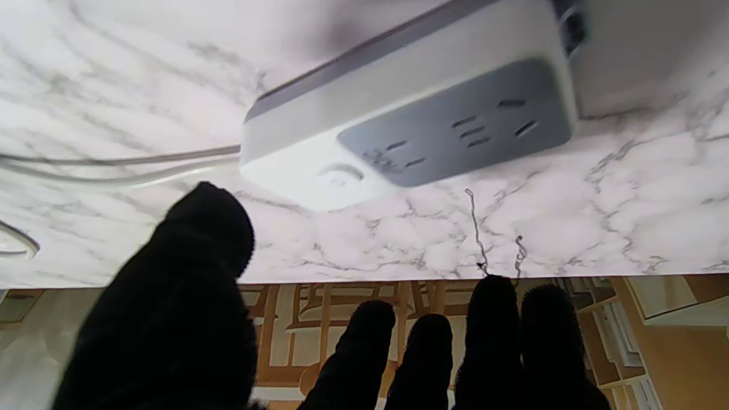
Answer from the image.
<question>From where the camera is, is pixel (299,305) the more distant one compared to pixel (121,19)?</question>
<answer>Yes</answer>
<question>Can you tell me which is farther away, pixel (638,213) or pixel (628,160)?</question>
<answer>pixel (638,213)</answer>
<question>Quick one: depth of pixel (536,123) in cm? Just the number.</question>
<answer>11.7</answer>
<question>what depth is pixel (311,345) at
(in cm) Just the number.</question>
<answer>63.0</answer>
<question>How far is pixel (69,148) from where the picture was taken in cm? Just the number.</question>
<answer>19.3</answer>
